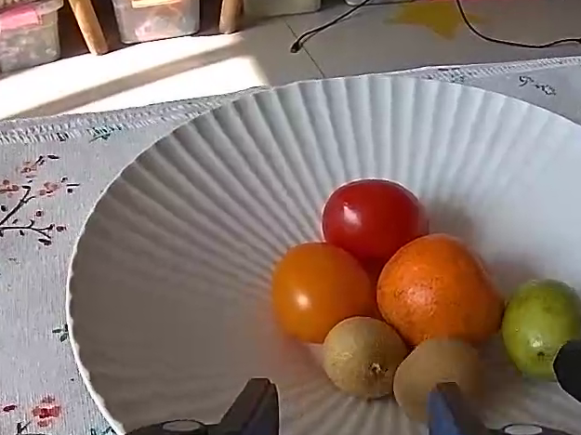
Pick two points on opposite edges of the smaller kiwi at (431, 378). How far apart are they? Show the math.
Actual span ≈ 2.6 cm
Opposite edges: (394, 395), (479, 357)
Apparent span = √((479 − 394)² + (395 − 357)²) = 93 px
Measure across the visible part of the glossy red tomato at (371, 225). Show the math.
Actual span ≈ 2.8 cm
Opposite edges: (353, 254), (397, 184)
Apparent span = √((397 − 353)² + (254 − 184)²) = 83 px
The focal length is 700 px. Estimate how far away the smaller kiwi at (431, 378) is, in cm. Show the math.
Depth = focal length × actual span ÷ apparent span = 700 × 2.6 ÷ 93 = 19.6 cm
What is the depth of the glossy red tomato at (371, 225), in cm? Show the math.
Depth = focal length × actual span ÷ apparent span = 700 × 2.8 ÷ 83 = 23.6 cm
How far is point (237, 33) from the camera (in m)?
1.114
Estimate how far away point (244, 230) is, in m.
0.247
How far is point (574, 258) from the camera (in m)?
0.240
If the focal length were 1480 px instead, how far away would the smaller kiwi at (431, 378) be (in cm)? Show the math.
Depth = focal length × actual span ÷ apparent span = 1480 × 2.6 ÷ 93 = 41.4 cm
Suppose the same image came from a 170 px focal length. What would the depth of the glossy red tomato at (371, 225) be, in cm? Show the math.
Depth = focal length × actual span ÷ apparent span = 170 × 2.8 ÷ 83 = 5.7 cm
